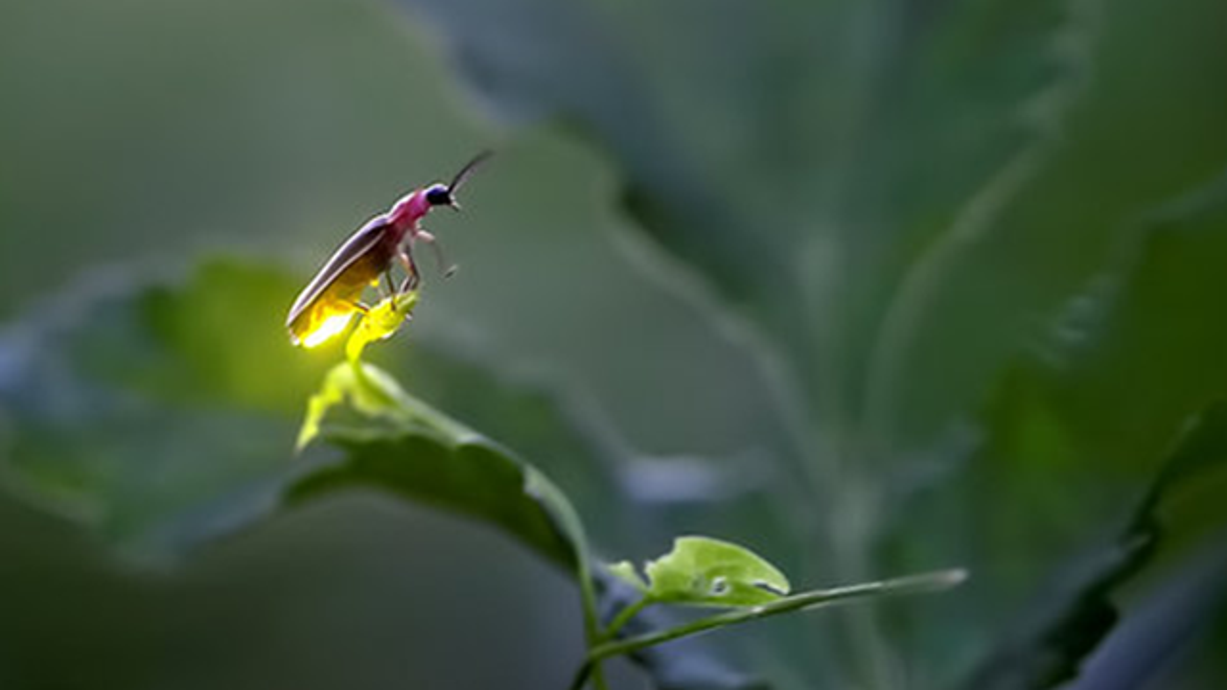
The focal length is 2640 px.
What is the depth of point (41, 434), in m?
0.172
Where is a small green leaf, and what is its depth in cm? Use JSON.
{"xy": [714, 575], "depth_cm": 12.3}
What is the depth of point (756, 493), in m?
0.171
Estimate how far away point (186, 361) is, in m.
0.179
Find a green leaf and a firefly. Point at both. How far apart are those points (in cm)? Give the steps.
Green leaf: at (436, 468), depth: about 14.1 cm
Firefly: at (372, 261), depth: about 13.6 cm
Difference across the image: about 1.1 cm
Depth difference = 14.1 - 13.6 = 0.5 cm
Straight-line distance = sqrt(difference across the image^2 + depth difference^2) = sqrt(1.1^2 + 0.5^2) = 1.2 cm
